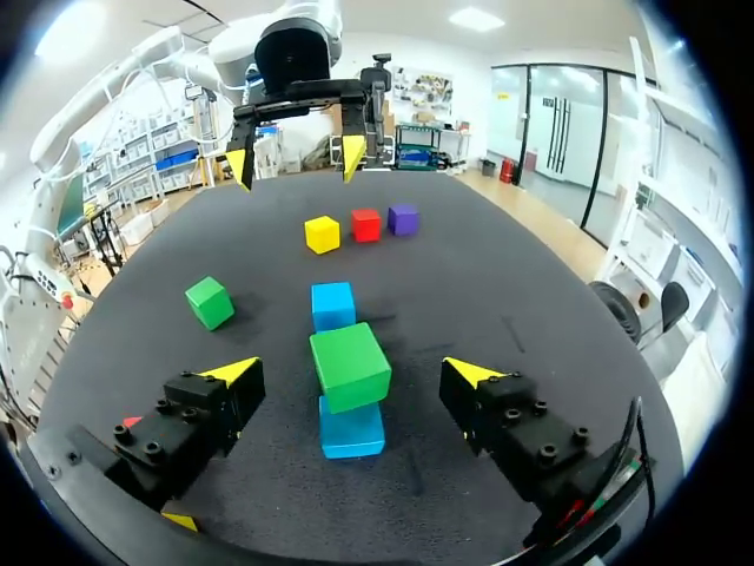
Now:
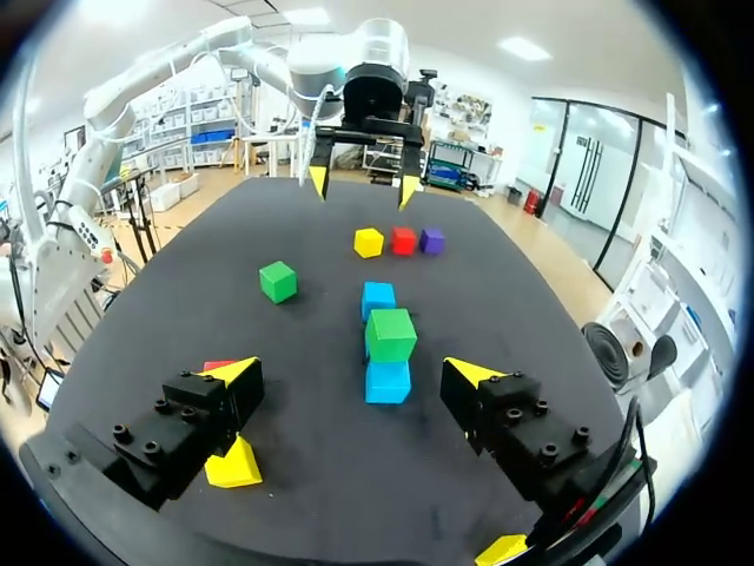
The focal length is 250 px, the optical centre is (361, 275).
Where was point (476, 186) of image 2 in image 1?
[448, 164]
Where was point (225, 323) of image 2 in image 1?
[160, 363]
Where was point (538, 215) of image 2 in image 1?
[516, 182]
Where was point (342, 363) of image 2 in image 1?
[293, 402]
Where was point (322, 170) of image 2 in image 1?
[240, 153]
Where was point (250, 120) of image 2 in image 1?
[211, 137]
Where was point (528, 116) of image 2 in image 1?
[490, 86]
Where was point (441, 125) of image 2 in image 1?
[403, 109]
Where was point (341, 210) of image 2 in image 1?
[296, 206]
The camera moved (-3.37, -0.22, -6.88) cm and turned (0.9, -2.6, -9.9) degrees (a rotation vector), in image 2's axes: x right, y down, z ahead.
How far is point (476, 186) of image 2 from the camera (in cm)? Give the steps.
Match in image 1: (448, 164)
Lens distortion: too large to triangulate
Depth ≈ 383.2 cm
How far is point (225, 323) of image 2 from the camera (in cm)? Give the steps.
Match in image 1: (160, 363)
Lens distortion: too large to triangulate
Depth ≈ 22.5 cm
